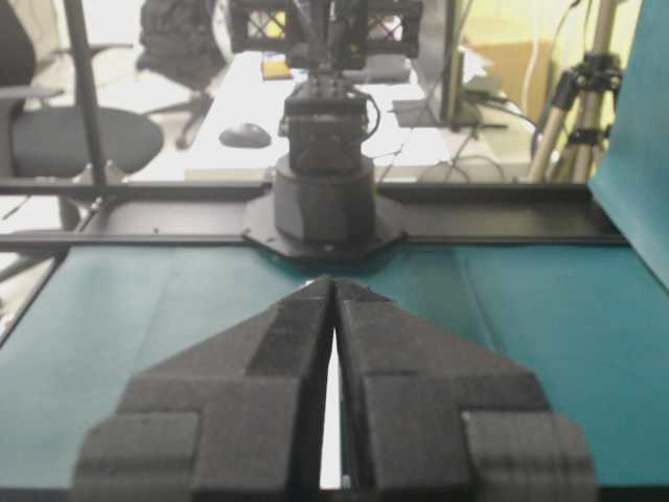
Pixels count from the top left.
> Quick one: depth of the point at column 624, row 416? (in m) Reply in plain English.
I'd estimate 0.546 m.
> distance from camera to the point at column 33, row 209? (in m) Reply in plain English.
It's roughly 0.830 m from the lens.
> Taking 0.32 m as the threshold, is the point at column 221, row 246 beyond it from the camera?
Yes
> how much deeper in the frame is the point at column 257, row 281 than the point at column 551, row 368
(in m) Reply in plain English.
Looks like 0.104 m.
> Say how far the point at column 662, row 360 is from the point at column 33, row 209. (in m) Reply in plain English.
They're about 0.715 m apart.
> What's the length of the vector from the point at column 257, row 281 to the point at column 551, row 368? (in m) Reply in plain English.
0.296 m or so.
> What is the direct line distance between the point at column 221, row 246 and the point at column 624, row 416? (in m) Reply in plain English.
approx 0.438 m
> How far back from the lens is the point at column 667, row 261? (in m) Reply in plain English.
It's roughly 0.708 m from the lens.
